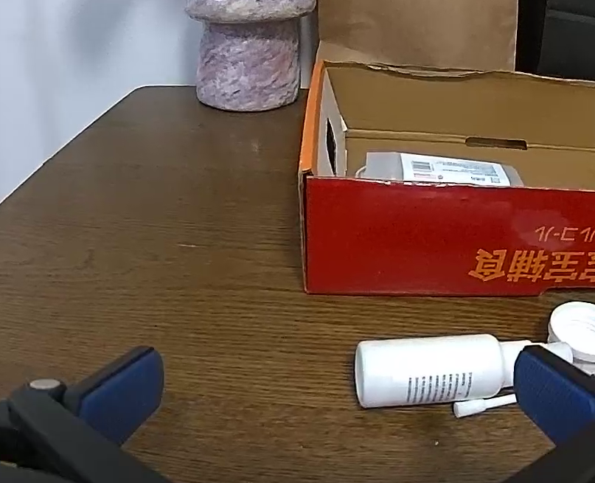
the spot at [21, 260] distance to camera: 12.6 in
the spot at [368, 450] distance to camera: 8.2 in
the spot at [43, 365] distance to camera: 9.7 in
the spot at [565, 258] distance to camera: 10.6 in
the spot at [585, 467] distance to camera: 2.6 in
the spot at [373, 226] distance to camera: 10.4 in
